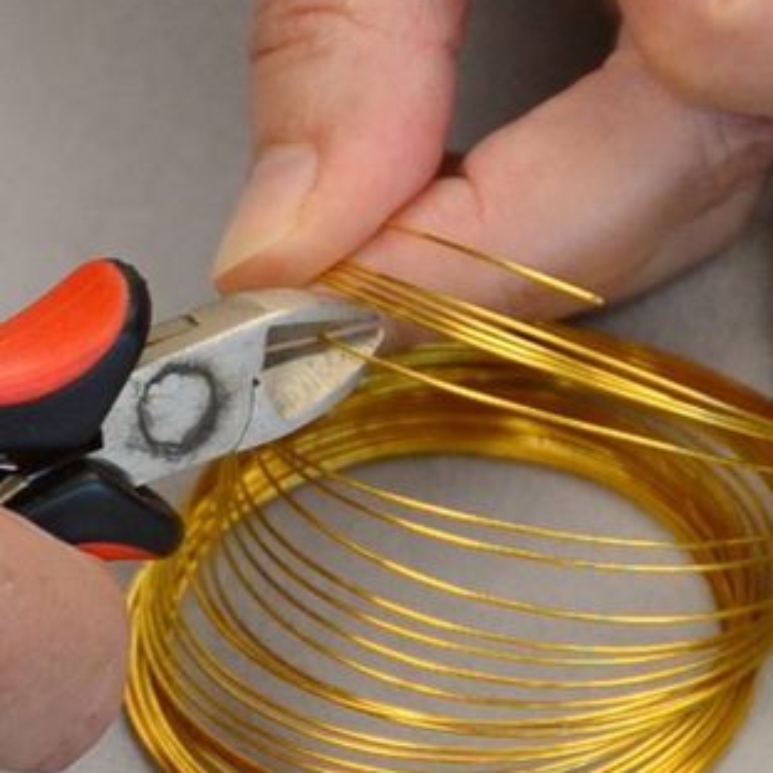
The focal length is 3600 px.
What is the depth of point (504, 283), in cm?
33.4
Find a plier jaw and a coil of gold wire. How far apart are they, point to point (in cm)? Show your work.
Plier jaw: pixel (236, 377), depth ≈ 30.7 cm
Coil of gold wire: pixel (474, 608), depth ≈ 33.7 cm
Offset across the image ≈ 3.0 cm
Depth offset = 33.7 − 30.7 = 3.0 cm
Total distance = √(offset across the image² + depth offset²) = √(3.0² + 3.0²) = 4.2 cm
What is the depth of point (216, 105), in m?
0.380
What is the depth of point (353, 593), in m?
0.334
